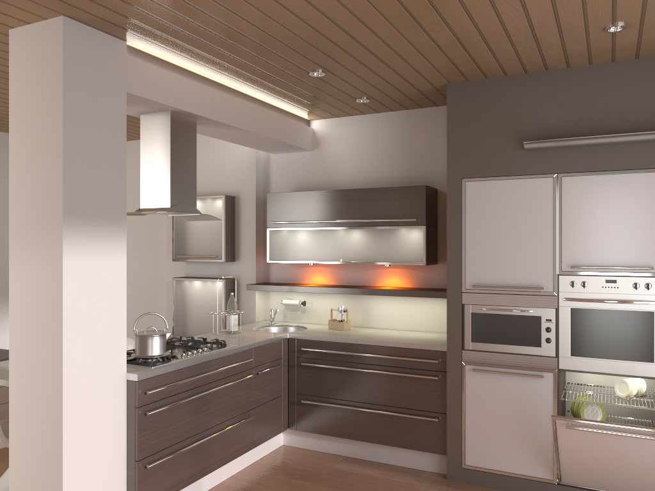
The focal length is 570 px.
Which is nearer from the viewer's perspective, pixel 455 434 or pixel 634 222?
pixel 634 222

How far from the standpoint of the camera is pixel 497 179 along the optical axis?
12.2 ft

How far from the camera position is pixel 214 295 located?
5096mm

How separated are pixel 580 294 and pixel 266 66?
7.83 feet

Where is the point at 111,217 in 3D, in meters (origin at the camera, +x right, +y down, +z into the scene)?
(-1.14, -0.15, 2.98)

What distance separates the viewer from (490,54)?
10.7ft

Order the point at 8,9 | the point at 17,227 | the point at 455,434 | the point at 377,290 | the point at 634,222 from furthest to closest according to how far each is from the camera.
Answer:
the point at 377,290, the point at 455,434, the point at 634,222, the point at 17,227, the point at 8,9

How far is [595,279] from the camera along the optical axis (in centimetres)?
345

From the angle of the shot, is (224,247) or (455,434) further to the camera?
(224,247)

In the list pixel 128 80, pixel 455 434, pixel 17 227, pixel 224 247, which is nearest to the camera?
pixel 17 227

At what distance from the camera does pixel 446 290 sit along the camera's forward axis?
4277mm

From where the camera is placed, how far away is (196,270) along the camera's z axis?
17.7ft

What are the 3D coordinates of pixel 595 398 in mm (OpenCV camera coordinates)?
(1707, 977, 3617)

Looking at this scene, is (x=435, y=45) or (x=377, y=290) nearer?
(x=435, y=45)

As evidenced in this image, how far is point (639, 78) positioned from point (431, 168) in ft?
5.23

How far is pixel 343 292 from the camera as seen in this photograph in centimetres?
453

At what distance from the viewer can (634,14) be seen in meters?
2.70

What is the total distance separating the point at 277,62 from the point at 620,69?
6.73 feet

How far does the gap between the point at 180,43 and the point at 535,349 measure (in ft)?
9.20

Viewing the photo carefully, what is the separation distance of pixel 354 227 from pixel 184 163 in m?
1.47

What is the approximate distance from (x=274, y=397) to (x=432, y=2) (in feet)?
9.69

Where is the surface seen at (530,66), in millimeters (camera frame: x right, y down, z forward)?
(1252, -1102, 3496)

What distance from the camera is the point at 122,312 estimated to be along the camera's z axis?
10.0 ft
